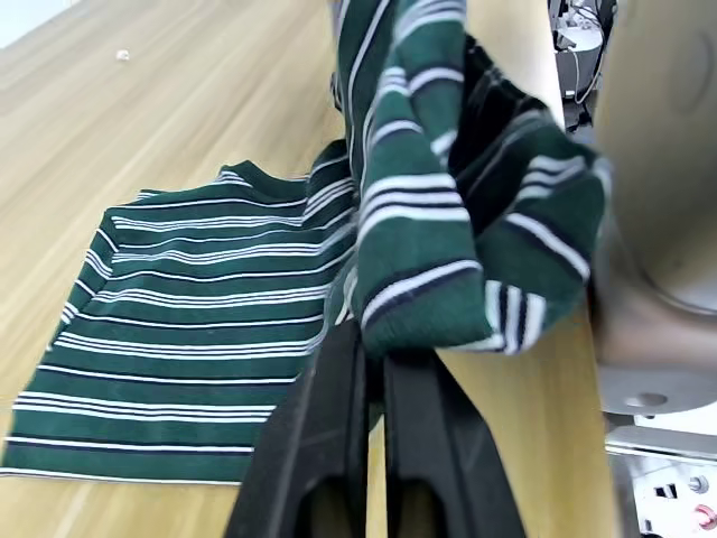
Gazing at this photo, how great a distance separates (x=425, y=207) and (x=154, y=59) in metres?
0.595

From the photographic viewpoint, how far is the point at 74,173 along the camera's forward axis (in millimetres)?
333

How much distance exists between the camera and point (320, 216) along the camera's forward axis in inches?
9.75

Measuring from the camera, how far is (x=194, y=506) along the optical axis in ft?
0.514

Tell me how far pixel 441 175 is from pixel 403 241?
0.77 inches

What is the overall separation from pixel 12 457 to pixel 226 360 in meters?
0.120

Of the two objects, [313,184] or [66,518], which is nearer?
[66,518]

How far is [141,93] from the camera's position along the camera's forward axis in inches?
16.49

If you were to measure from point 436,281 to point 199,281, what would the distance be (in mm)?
203

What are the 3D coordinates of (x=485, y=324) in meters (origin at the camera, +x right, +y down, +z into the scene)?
(0.025, 0.007, 0.069)

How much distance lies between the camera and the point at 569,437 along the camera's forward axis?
158mm

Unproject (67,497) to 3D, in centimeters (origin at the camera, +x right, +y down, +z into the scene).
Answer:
(-14.6, 10.1, 16.4)

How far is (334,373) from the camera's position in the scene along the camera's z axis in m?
0.065

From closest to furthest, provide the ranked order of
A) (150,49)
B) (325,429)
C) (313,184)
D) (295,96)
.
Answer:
1. (325,429)
2. (313,184)
3. (295,96)
4. (150,49)

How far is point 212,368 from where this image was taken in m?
0.193

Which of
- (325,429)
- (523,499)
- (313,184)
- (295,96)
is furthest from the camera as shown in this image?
(295,96)

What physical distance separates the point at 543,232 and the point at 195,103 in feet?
1.428

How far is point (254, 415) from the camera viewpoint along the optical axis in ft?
0.577

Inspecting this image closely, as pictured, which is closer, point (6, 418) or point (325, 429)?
point (325, 429)

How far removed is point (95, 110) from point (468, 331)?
53.6 centimetres

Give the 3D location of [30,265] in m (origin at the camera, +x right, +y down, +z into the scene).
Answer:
(-0.259, -0.021, 0.261)

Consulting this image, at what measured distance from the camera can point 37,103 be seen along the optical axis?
44.4 centimetres

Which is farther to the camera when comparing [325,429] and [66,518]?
[66,518]
